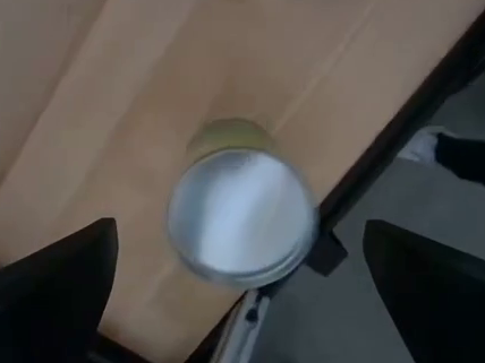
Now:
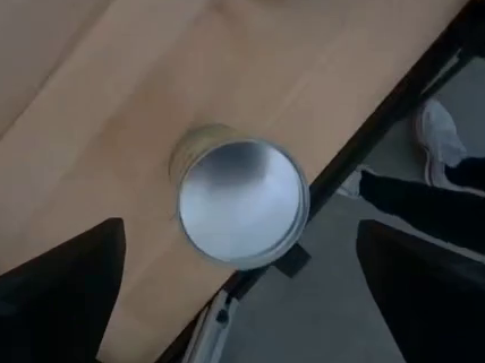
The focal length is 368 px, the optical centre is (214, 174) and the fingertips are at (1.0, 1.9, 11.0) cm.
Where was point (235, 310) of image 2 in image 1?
[266, 309]
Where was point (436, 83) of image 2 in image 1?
out of view
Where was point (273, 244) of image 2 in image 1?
[281, 261]
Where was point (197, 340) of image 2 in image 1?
[226, 340]
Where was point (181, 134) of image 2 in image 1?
[197, 128]
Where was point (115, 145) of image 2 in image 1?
[129, 145]
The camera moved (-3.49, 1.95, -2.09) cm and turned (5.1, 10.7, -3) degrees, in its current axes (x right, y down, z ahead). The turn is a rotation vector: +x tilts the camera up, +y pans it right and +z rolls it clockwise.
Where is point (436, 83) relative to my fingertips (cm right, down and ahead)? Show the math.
In image 1: out of view, so can't triangulate
Depth by eye ≈ 27.9 cm
Right of the camera ≈ 17.1 cm
Down from the camera ≈ -7.0 cm
Offset = (right, down, depth) − fingertips = (17.1, -7.0, 27.9) − (1.0, 1.9, 11.0) = (16.1, -8.9, 16.9) cm
Between the fingers? no
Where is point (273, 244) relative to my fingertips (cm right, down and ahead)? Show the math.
In image 1: (281, 261)
Lens distortion: small
Without the rotation = (281, 261) rotated by (-5.1, -10.7, 3) degrees = (207, 297)
Disparity in x = 207 − 273 = -66 px
Pixels from centre = 207 − 214 = -7 px
Depth = (focal length × move right − pixels from centre × move ahead) ÷ disparity = (368 × (-3.49) − (-7) × (-2.09)) ÷ (-66) = (-1284.32 − 14.63) ÷ (-66) = -1298.95 ÷ (-66) = 19.7 cm
Right of the camera = (x − centre x) × depth ÷ focal length = (273 − 214) × 19.7 ÷ 368 = 3.2 cm
Down from the camera = (y − centre y) × depth ÷ focal length = (244 − 174) × 19.7 ÷ 368 = 3.7 cm
Offset = (right, down, depth) − fingertips = (3.2, 3.7, 19.7) − (1.0, 1.9, 11.0) = (2.2, 1.8, 8.7) cm
Between the fingers? no
